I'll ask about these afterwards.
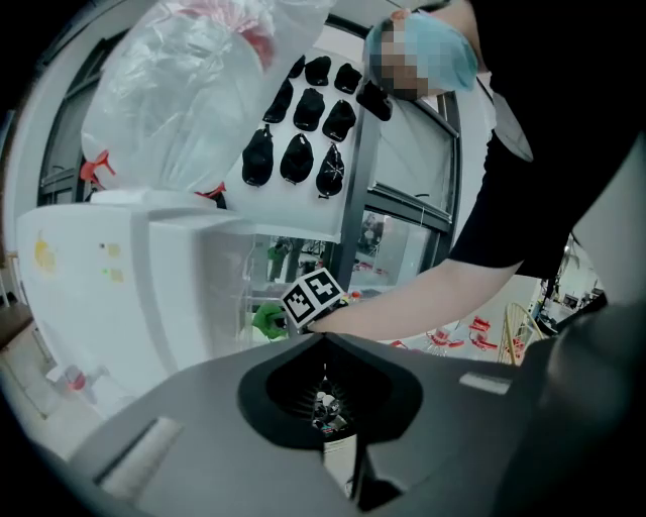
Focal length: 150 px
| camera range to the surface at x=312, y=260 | 91.3 cm. |
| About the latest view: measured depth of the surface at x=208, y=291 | 6.8 cm. |
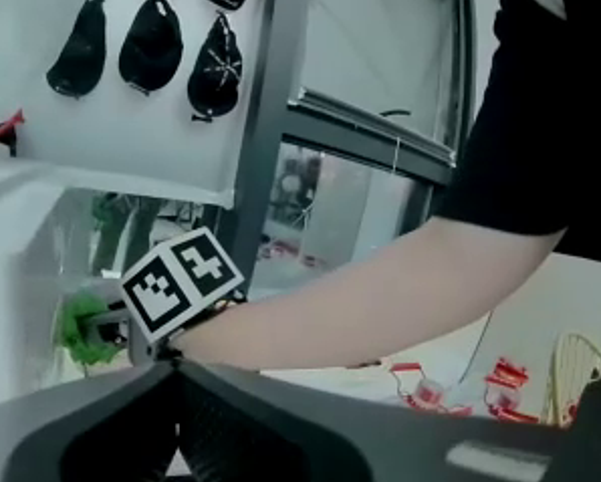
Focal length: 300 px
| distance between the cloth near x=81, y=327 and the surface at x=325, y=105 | 77.7 cm. |
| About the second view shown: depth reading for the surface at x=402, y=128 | 100.5 cm. |
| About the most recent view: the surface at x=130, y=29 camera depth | 51.2 cm. |
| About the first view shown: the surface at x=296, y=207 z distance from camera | 70.3 cm. |
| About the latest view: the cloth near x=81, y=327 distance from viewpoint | 28.5 cm. |
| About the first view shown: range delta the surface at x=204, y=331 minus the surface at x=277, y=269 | -81.1 cm. |
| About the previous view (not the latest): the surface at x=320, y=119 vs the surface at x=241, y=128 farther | The surface at x=320, y=119. |
